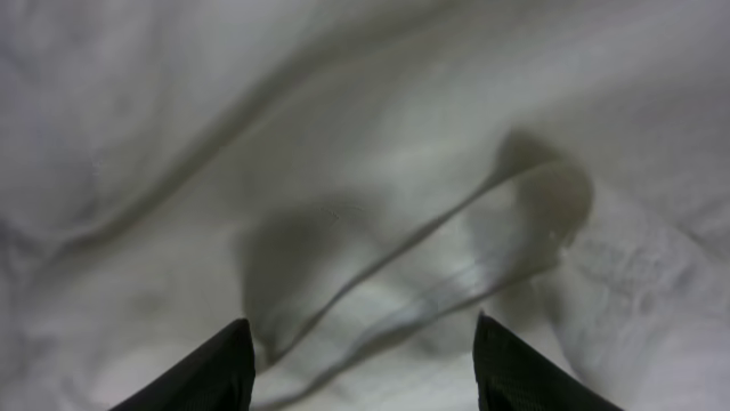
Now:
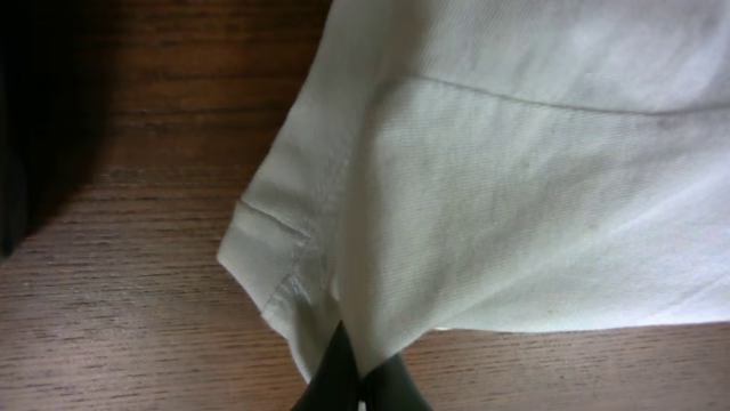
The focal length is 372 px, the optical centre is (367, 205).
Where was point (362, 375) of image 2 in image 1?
on the gripper
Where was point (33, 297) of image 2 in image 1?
out of view
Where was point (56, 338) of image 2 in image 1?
out of view
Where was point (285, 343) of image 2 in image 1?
out of view
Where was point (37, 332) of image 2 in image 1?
out of view
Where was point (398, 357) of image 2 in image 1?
on the gripper
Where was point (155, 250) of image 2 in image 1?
out of view
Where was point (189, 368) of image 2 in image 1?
out of view
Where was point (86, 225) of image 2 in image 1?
out of view
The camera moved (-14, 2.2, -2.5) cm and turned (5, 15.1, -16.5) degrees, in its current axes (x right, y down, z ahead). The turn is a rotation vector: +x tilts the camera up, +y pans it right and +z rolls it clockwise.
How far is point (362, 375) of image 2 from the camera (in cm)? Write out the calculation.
Match in image 1: it moves with the camera, so can't triangulate
Estimated depth ~ 6.9 cm
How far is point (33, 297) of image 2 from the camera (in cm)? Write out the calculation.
Match in image 1: out of view, so can't triangulate
Estimated depth ~ 9.9 cm
